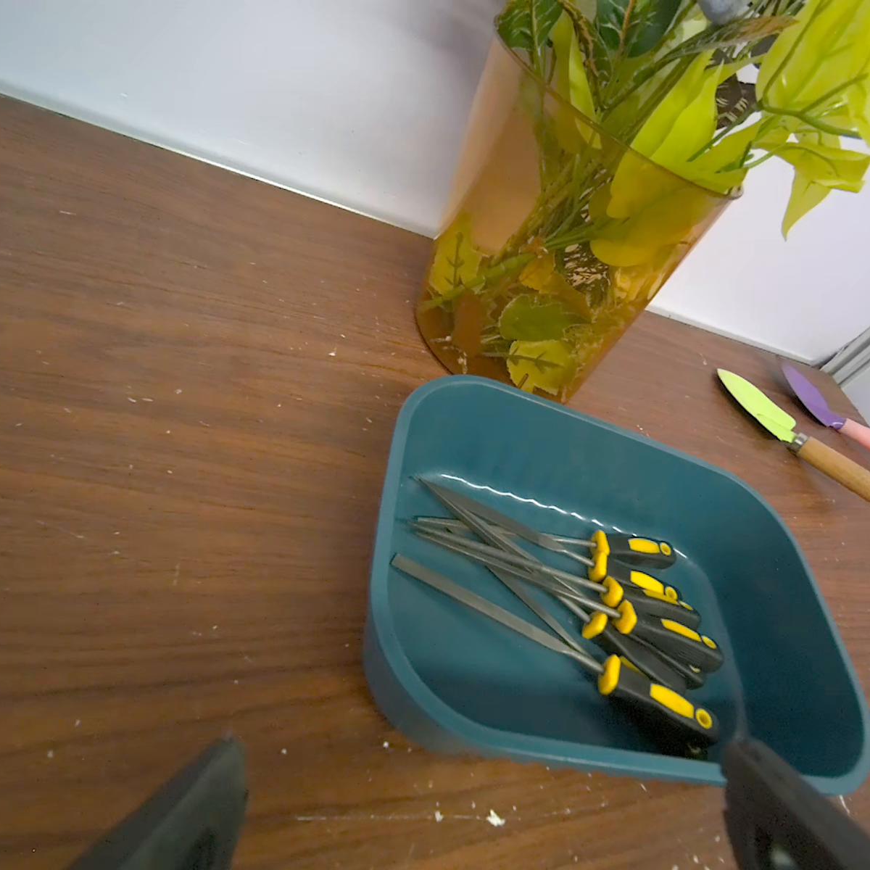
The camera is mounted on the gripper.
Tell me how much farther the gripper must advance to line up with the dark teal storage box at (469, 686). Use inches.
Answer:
4
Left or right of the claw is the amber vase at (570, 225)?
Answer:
right
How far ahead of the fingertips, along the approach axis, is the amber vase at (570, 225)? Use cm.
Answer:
24
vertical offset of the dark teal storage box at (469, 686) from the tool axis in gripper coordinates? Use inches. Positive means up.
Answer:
-4
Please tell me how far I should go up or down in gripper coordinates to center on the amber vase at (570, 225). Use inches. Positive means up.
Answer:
3
